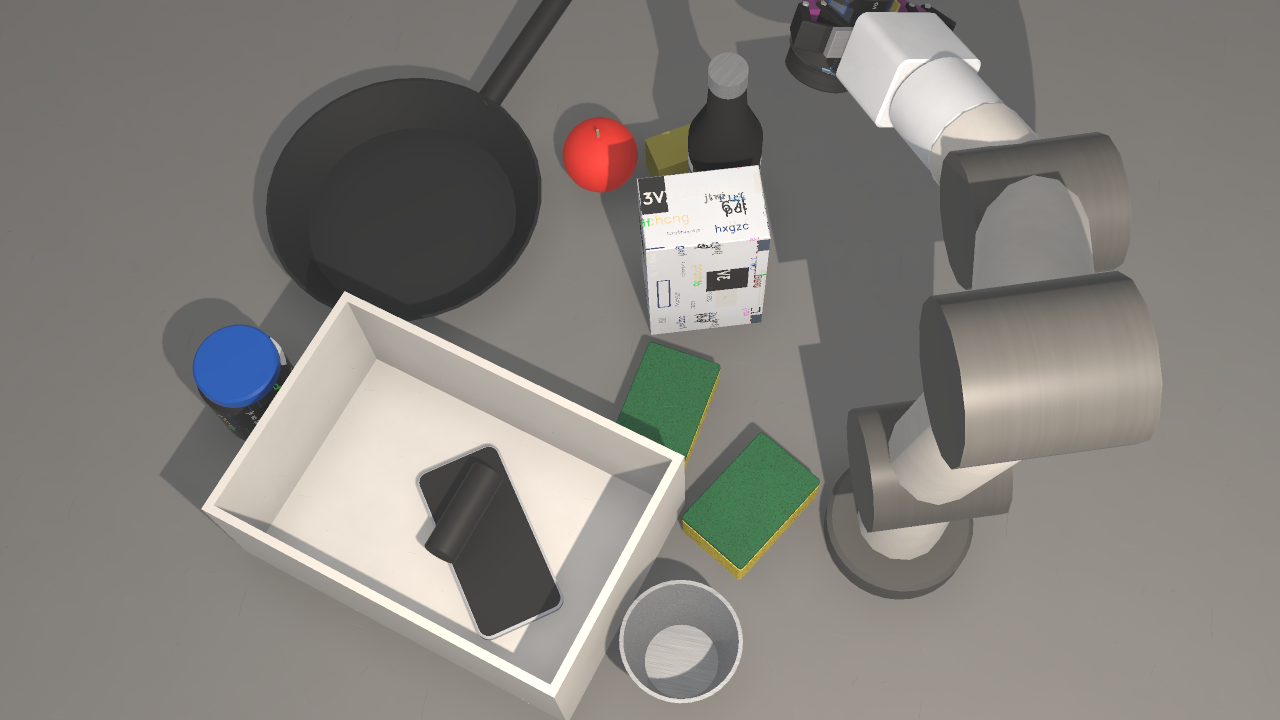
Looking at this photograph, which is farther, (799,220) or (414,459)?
(799,220)

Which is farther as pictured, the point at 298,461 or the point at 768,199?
the point at 768,199

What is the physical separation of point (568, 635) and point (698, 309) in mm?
287

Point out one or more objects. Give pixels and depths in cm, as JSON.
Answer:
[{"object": "jar", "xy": [240, 375], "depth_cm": 114.9}, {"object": "cup", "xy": [681, 641], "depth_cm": 114.8}]

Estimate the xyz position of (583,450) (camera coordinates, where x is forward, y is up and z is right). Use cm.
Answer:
(118.1, -7.3, -4.6)

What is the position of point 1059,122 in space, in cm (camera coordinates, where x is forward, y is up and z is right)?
(132.2, 21.5, 38.0)

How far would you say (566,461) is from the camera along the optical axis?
121.0 centimetres

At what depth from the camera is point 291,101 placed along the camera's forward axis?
4.452ft

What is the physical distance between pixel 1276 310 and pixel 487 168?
69.7 cm

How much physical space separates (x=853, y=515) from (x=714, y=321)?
20.9 cm

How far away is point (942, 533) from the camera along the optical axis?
1.124m

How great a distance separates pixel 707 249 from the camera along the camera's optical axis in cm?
111.6

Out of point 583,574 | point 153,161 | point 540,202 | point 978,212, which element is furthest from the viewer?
point 153,161

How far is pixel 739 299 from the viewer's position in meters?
1.207

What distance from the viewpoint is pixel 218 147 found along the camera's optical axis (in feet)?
4.398

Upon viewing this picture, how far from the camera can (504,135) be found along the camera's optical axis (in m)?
1.302

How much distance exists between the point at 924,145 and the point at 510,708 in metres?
0.533

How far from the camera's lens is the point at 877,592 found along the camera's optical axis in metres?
1.148
